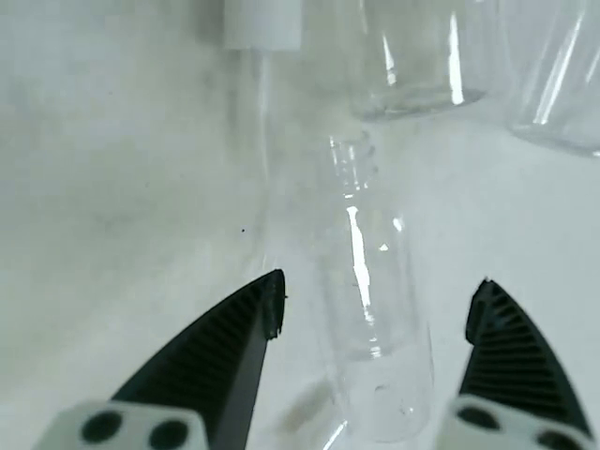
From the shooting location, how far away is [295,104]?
0.478 ft

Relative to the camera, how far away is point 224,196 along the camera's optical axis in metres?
0.155

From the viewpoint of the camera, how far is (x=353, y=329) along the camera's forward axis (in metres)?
0.186

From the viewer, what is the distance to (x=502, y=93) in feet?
0.504

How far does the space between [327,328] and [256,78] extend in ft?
0.350

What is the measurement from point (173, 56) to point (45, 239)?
81 millimetres

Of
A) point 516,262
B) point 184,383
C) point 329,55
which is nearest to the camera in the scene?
point 184,383

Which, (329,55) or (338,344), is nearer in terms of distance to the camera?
(329,55)

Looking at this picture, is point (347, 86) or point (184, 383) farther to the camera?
point (347, 86)

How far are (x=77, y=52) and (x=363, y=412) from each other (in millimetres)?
191

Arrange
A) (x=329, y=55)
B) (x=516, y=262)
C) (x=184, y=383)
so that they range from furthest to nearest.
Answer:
(x=516, y=262) → (x=329, y=55) → (x=184, y=383)

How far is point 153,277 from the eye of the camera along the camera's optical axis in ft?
0.540

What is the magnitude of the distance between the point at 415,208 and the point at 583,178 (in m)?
0.070

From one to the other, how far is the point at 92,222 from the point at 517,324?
140 millimetres

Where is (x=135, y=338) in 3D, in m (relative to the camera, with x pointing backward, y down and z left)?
(-0.175, 0.047, 0.071)

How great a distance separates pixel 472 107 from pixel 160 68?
0.109 meters

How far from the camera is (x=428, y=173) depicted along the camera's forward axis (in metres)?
0.162

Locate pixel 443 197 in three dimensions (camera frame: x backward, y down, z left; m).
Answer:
(-0.167, -0.011, -0.054)

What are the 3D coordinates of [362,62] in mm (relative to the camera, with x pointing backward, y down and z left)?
(-143, -55, -18)

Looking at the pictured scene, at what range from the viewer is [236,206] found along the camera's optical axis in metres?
0.158

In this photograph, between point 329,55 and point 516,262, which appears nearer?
point 329,55

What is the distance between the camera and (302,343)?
186 mm

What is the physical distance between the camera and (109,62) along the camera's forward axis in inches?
5.28
